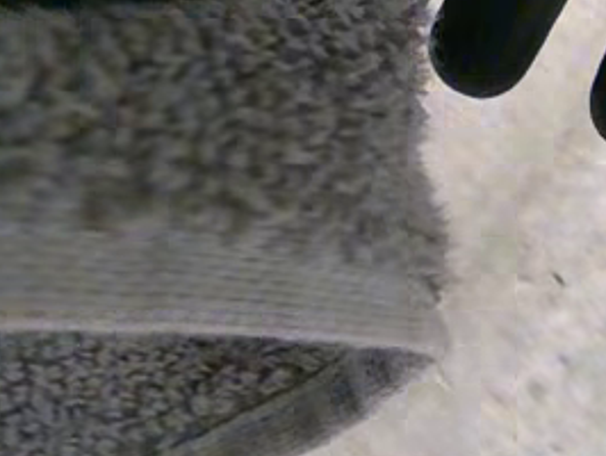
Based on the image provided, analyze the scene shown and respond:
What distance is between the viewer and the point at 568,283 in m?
0.643

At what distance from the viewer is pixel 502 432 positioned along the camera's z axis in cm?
64.5

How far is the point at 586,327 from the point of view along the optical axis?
0.634 meters

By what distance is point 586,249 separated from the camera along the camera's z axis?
642 mm
